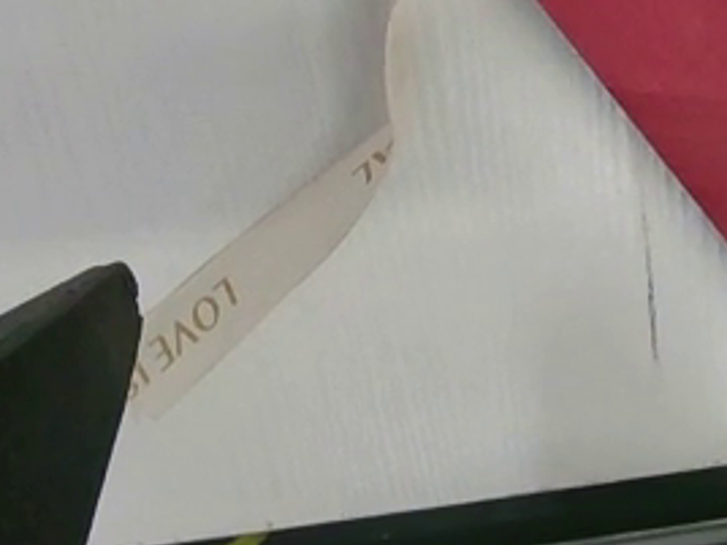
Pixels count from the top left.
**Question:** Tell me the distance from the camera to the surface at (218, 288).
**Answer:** Around 31 centimeters

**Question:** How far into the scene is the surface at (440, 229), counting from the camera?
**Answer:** Around 30 centimeters

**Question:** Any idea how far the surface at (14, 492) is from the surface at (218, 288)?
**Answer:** Around 19 centimeters

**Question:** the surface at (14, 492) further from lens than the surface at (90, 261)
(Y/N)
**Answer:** N

